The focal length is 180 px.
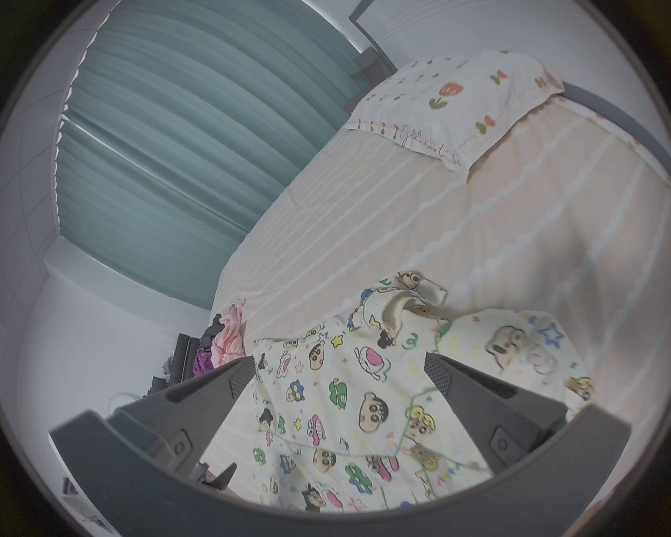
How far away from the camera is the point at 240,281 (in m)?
0.873

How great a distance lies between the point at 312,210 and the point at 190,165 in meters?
1.266

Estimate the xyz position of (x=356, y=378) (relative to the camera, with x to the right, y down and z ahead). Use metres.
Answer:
(0.031, 0.157, 0.233)

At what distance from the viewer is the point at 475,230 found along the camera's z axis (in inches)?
8.10

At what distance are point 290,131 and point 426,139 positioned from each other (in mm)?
1180

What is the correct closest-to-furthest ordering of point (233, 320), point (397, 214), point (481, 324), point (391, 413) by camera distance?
point (481, 324), point (391, 413), point (397, 214), point (233, 320)

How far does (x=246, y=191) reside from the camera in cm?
131.7

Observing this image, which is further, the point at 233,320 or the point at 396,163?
the point at 233,320

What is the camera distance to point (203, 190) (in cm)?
120.1

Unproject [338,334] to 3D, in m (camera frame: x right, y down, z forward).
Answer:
(0.007, 0.107, 0.287)

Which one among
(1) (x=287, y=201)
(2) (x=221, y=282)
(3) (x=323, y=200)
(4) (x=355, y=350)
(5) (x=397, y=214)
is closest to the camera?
(4) (x=355, y=350)

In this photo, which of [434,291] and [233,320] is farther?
[233,320]

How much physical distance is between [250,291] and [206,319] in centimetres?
227.8

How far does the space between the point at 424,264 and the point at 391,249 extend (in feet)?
0.231

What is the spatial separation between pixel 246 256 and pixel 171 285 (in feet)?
5.873

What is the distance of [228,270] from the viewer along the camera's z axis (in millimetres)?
1261

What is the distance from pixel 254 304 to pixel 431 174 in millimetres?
656

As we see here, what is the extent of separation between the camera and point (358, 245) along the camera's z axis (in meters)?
0.362

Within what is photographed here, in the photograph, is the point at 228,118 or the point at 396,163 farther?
the point at 228,118

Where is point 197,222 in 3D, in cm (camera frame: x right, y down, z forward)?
(-124.8, -42.1, 137.4)

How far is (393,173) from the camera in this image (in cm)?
37.7

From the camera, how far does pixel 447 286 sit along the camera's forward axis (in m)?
0.209

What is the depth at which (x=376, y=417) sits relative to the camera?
18.8 cm
